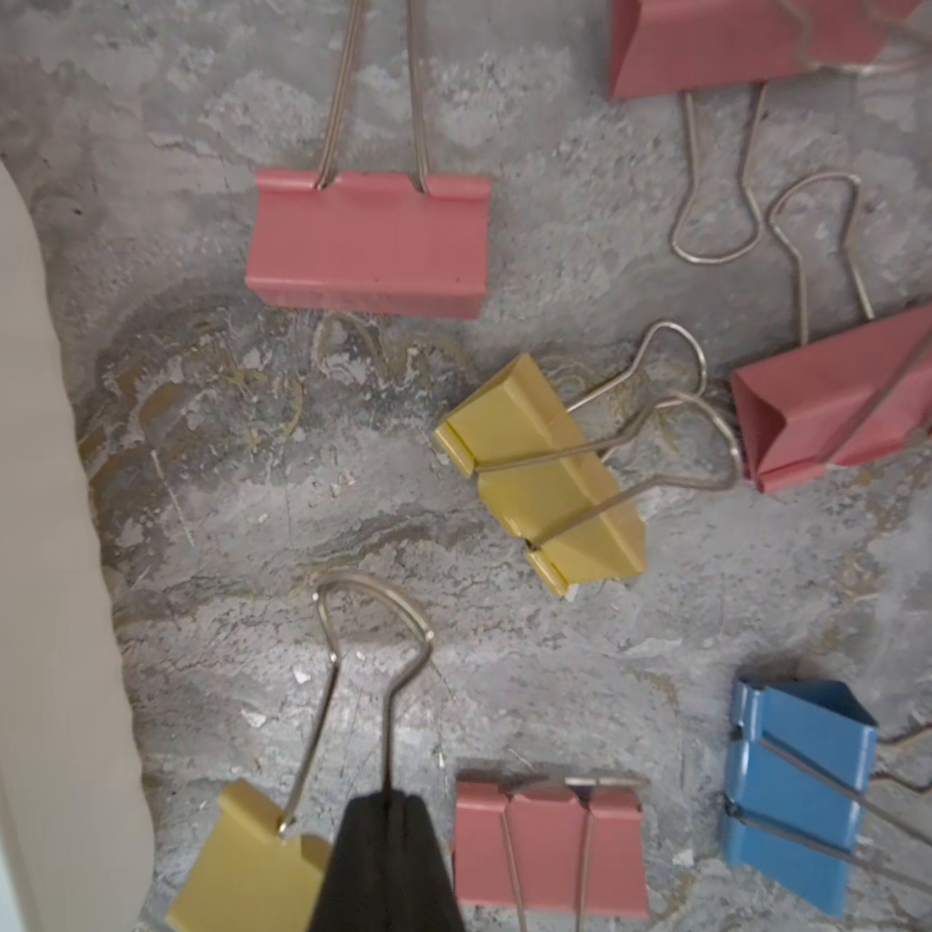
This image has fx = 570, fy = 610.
Give me the direct distance from the blue clip seen at column 809, row 718 to the pink binder clip seen at column 363, row 241.
1. 21.8 centimeters
2. 15.0 centimeters
3. 10.3 centimeters
2
Can you estimate how long the blue clip seen at column 809, row 718 is?
1. 3.3 centimeters
2. 5.2 centimeters
3. 2.1 centimeters
2
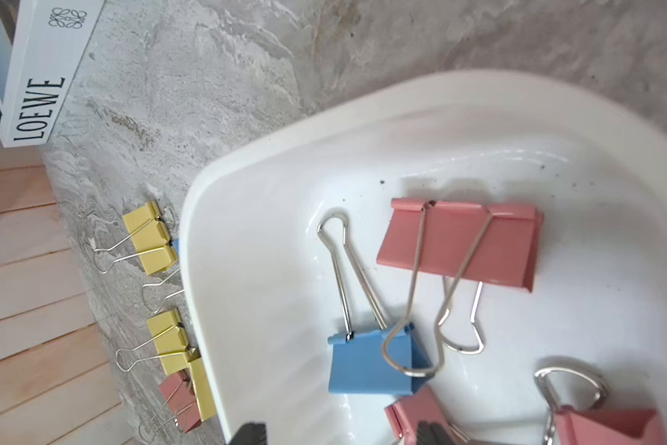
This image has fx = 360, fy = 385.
Can you estimate how long the pink clip seen at column 501, row 262 is?
1. 10.4 centimeters
2. 5.1 centimeters
3. 21.1 centimeters
4. 43.0 centimeters
2
